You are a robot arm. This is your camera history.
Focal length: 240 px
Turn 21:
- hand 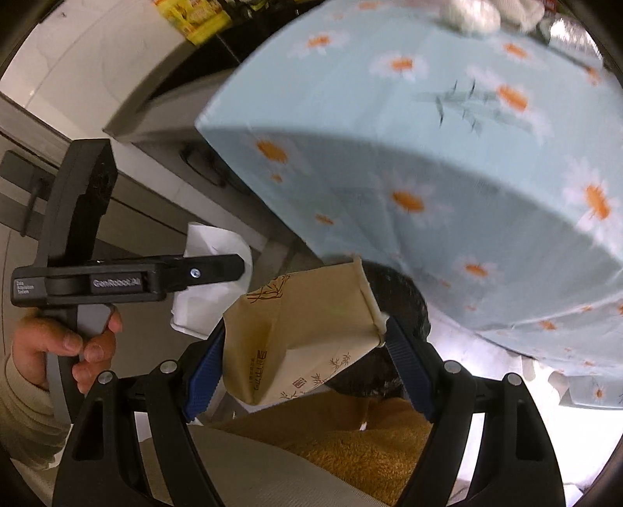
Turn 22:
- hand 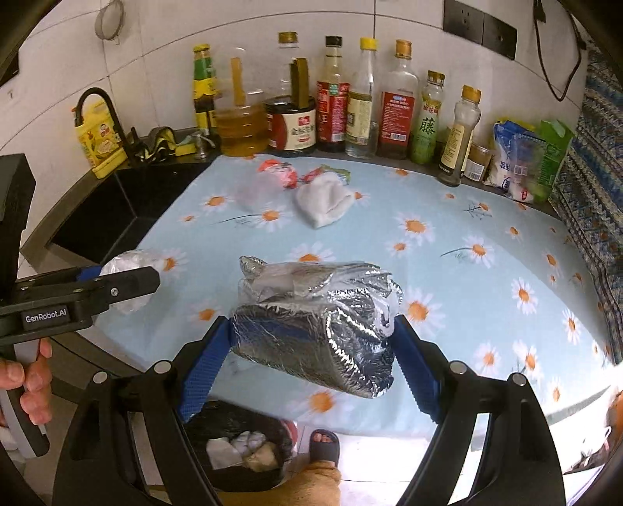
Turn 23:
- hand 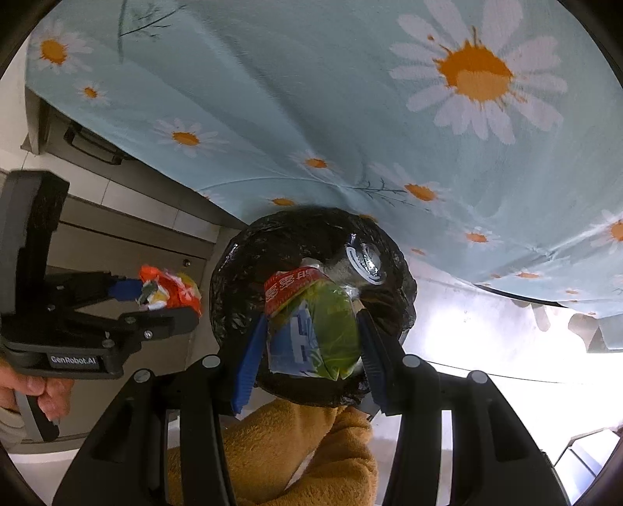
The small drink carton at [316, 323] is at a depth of 10.7 cm.
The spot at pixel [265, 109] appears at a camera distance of 10.2 cm.
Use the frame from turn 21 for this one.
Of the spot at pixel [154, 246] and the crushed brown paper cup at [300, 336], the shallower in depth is the crushed brown paper cup at [300, 336].
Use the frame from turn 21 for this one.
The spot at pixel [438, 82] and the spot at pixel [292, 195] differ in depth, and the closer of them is the spot at pixel [438, 82].
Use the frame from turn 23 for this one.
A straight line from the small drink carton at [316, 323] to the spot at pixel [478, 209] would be 11.9 cm long.
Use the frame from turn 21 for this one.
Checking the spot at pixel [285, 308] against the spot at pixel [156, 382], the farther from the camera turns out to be the spot at pixel [285, 308].
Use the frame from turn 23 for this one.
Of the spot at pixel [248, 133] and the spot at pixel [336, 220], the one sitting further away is the spot at pixel [336, 220].
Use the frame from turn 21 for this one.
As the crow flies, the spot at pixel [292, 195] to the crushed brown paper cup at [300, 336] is 18.5 cm.
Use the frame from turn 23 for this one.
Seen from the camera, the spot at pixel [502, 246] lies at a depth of 15.0 cm.
